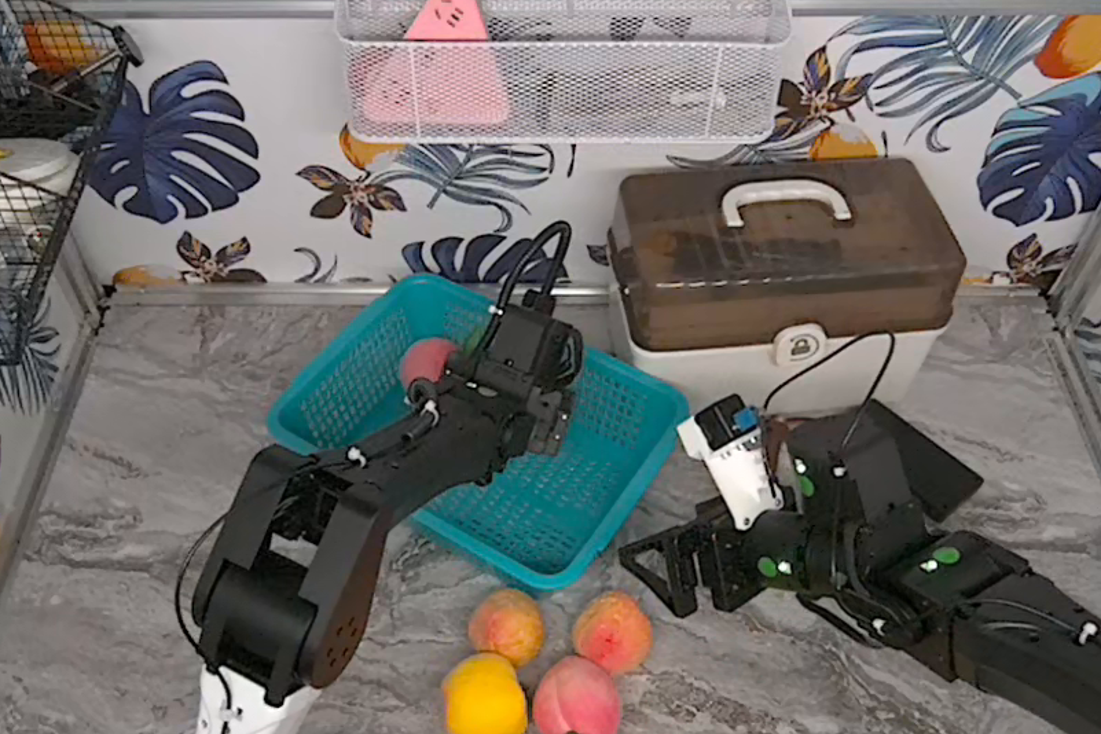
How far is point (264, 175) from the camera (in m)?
1.160
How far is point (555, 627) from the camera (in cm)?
96.5
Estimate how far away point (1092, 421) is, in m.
1.154
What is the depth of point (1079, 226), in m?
1.198
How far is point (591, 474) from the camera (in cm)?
107.6
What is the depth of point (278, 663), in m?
0.606
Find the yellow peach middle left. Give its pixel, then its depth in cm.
(487, 708), 85.8 cm
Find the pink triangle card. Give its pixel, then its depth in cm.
(433, 94), 90.4 cm
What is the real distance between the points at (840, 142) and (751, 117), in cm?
23.4
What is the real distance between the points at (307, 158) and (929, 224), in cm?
66.1
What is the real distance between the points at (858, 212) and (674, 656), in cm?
47.0
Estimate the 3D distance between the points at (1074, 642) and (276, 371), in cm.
86.8
